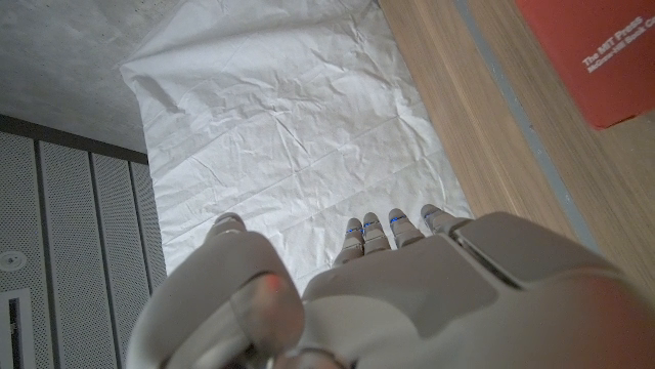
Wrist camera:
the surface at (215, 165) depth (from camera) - 68 centimetres
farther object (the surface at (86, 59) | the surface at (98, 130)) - The surface at (98, 130)
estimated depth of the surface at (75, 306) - 99 centimetres
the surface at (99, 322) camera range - 105 centimetres
